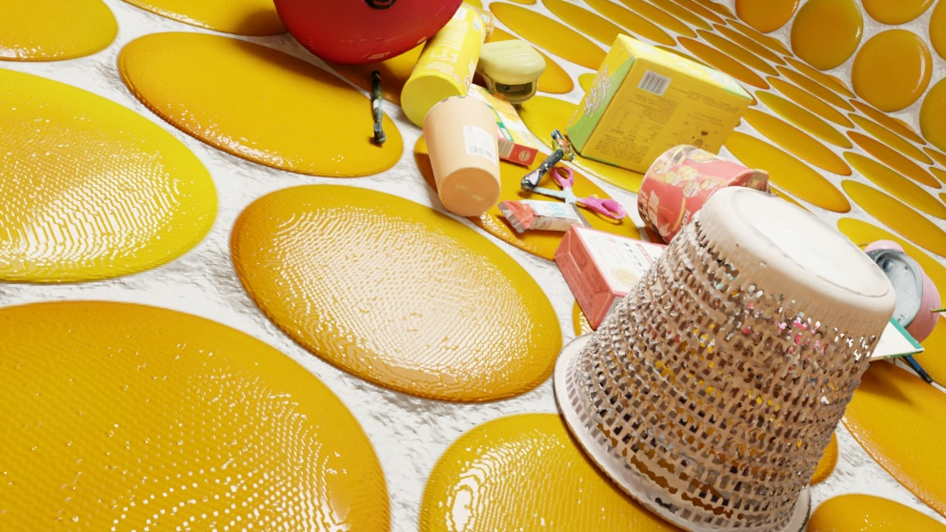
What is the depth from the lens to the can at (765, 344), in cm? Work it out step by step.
Edges: (715, 340), (827, 339)
True size across the line of sight ≈ 10.7 cm
Apparent size = √((827 - 715)² + (340 - 339)²) = 112 px
Focal length ≈ 870 px
Distance = focal length · true size / apparent size = 870 · 10.7 / 112 = 83.1 cm
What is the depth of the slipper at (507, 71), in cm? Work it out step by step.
Edges: (476, 69), (545, 69)
True size across the line of sight ≈ 9.2 cm
Apparent size = 545 - 476 = 69 px
Distance = focal length · true size / apparent size = 870 · 9.2 / 69 = 116.0 cm
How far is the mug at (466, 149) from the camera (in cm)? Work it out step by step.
Edges: (450, 96), (480, 215)
True size across the line of sight ≈ 12.2 cm
Apparent size = √((480 - 450)² + (215 - 96)²) = 123 px
Distance = focal length · true size / apparent size = 870 · 12.2 / 123 = 86.3 cm
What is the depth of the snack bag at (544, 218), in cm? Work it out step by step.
Edges: (498, 206), (590, 227)
True size across the line of sight ≈ 9.7 cm
Apparent size = √((590 - 498)² + (227 - 206)²) = 94 px
Distance = focal length · true size / apparent size = 870 · 9.7 / 94 = 89.8 cm
